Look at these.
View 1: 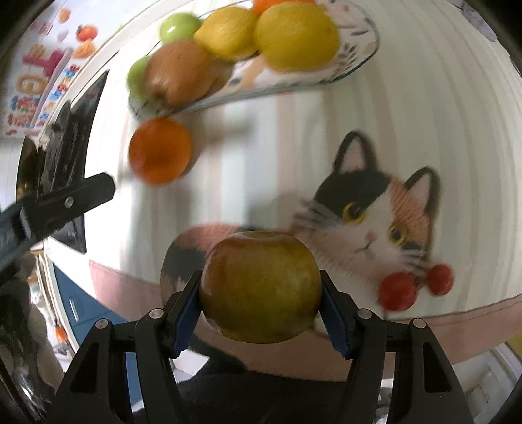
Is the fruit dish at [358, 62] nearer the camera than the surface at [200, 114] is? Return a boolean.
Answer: True
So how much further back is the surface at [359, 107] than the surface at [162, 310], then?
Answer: 0.06 m
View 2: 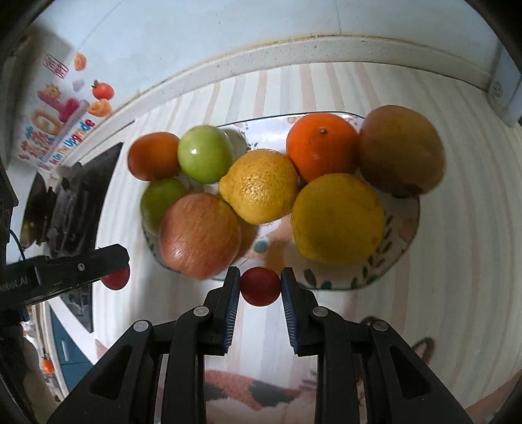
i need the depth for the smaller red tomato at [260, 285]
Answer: 0.11 m
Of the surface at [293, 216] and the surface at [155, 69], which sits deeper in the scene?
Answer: The surface at [155, 69]
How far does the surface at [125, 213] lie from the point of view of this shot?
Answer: 0.27 m
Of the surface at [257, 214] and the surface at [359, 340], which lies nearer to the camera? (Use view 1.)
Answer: The surface at [359, 340]
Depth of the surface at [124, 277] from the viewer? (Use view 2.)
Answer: 0.12 m
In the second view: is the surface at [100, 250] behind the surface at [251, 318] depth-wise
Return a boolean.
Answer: False
